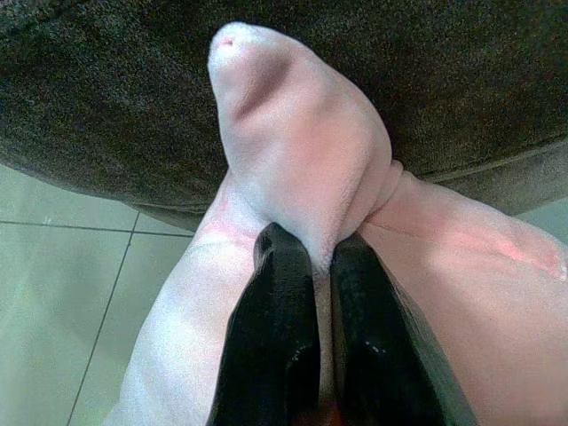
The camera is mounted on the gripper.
<question>What depth does the camera see point (34, 16) at? Reply in plain English.</question>
<answer>The camera is 3.5 in from point (34, 16).</answer>
<question>Give me the depth of point (433, 289). Reply in plain English.</question>
<answer>3.9 in or so.</answer>
<question>What distance is point (304, 92) from the camera at? Reply in plain English.</question>
<answer>Approximately 3.1 in.</answer>
<question>Can you tell if point (546, 283) is more than 2.3 in away from the camera?</question>
<answer>yes</answer>
<question>camera distance: point (106, 284) less than point (33, 141)?</question>
<answer>no</answer>
<question>How far are point (304, 92) and point (106, 284) from each other? Reply in plain English.</question>
<answer>Looks like 21.6 in.</answer>
<question>How far into the scene is point (371, 74), counting from the camera? Reply in plain English.</question>
<answer>Roughly 3.6 in from the viewpoint.</answer>
